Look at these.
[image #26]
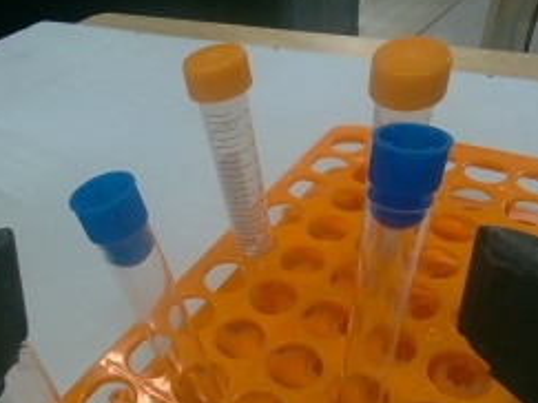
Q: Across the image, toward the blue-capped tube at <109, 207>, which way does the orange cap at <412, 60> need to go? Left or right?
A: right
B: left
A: B
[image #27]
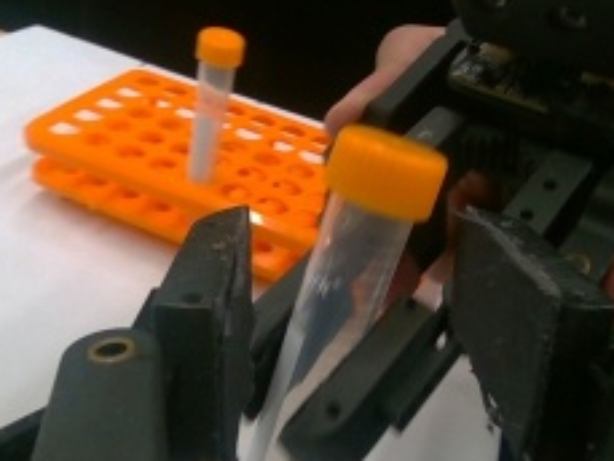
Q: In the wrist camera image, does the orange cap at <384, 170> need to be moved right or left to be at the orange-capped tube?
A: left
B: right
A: A
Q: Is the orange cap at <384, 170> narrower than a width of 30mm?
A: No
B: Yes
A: B
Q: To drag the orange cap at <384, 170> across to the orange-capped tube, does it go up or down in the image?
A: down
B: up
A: B
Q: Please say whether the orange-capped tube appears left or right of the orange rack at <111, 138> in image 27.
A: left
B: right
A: B
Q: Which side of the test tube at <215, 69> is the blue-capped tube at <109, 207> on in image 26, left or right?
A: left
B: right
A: A
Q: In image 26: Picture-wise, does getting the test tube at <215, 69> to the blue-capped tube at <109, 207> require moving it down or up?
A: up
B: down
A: B
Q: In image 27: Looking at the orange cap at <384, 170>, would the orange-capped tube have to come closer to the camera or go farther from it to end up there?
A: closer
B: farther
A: A
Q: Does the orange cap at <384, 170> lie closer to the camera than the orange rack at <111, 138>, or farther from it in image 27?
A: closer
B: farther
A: A
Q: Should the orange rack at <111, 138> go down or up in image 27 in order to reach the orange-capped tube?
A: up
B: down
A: A
